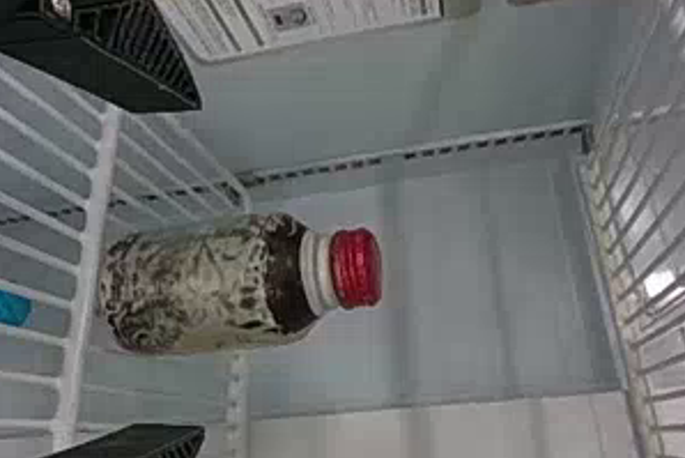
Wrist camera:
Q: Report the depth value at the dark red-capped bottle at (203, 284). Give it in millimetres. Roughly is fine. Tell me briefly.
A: Depth: 221 millimeters.
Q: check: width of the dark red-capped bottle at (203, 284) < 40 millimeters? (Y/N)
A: N.
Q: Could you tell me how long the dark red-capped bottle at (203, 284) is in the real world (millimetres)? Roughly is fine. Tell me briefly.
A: 130 millimeters, roughly.
